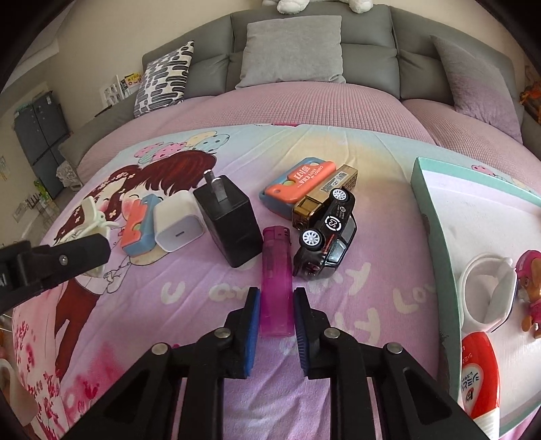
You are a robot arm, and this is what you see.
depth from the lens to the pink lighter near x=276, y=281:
12.5 centimeters.
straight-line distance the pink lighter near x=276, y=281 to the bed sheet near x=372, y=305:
6.2 centimeters.
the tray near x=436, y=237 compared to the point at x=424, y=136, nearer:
The tray near x=436, y=237.
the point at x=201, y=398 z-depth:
4.5 centimeters.
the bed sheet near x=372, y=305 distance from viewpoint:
11.4 centimeters.
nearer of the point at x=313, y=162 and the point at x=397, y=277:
The point at x=397, y=277.
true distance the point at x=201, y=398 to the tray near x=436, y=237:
15.4 centimeters.
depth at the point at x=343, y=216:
12.7 centimeters.
